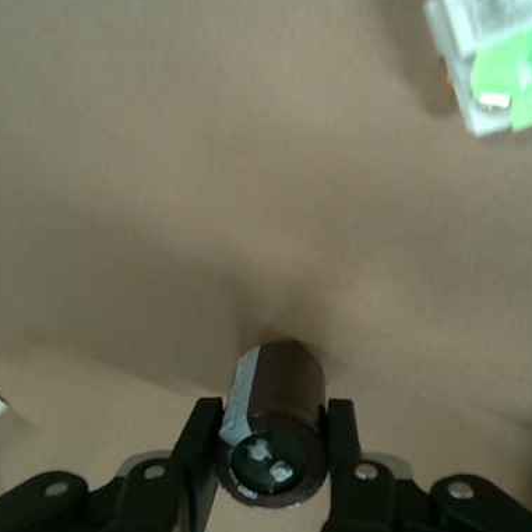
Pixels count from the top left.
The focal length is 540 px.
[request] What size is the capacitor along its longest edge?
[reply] About 1.9 inches
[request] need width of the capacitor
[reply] About 1.1 inches
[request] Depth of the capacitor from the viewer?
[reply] About 5.4 inches
